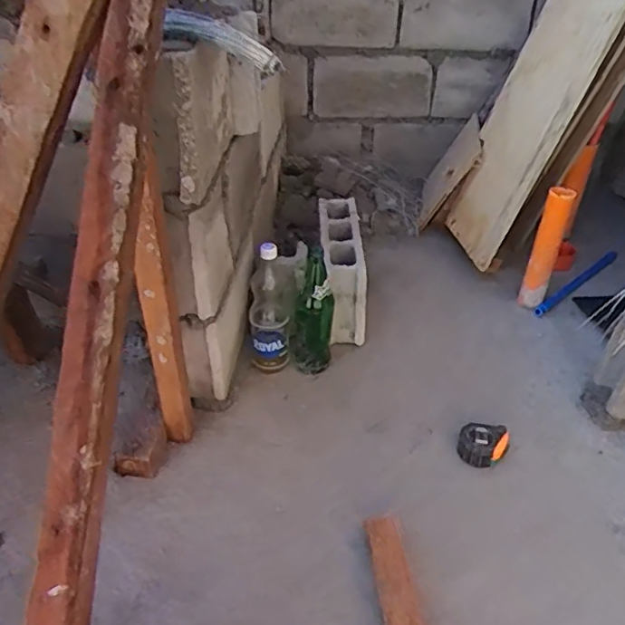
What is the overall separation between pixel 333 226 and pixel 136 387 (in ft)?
2.007

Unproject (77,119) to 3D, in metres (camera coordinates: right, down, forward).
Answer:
(-0.438, -0.361, 1.043)

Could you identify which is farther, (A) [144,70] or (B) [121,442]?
(B) [121,442]

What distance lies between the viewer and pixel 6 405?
3.842 feet

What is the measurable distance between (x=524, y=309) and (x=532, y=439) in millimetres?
456

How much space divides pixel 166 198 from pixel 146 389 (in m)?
0.486

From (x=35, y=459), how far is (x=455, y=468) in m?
0.768

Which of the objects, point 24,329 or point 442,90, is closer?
point 24,329

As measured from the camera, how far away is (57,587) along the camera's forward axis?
55.4 centimetres

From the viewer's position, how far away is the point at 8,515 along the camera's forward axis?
943 mm

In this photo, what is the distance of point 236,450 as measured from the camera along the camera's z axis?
1.050 meters

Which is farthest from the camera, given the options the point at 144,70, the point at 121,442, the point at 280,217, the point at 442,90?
the point at 442,90

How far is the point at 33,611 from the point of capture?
0.550 m

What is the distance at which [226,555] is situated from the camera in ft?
2.846

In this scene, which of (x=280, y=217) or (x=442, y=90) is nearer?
(x=280, y=217)

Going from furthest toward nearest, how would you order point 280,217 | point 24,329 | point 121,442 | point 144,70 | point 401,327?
point 280,217, point 401,327, point 24,329, point 121,442, point 144,70

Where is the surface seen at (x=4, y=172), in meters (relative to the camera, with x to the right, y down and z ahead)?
(-0.427, -0.194, 0.776)

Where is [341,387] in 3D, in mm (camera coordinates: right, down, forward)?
(62, 158, 1185)

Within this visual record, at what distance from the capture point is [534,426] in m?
1.096

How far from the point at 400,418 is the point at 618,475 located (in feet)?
1.297

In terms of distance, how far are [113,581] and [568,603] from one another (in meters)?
0.666

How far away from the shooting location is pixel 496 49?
1921mm

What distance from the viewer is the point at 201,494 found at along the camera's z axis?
0.970 meters
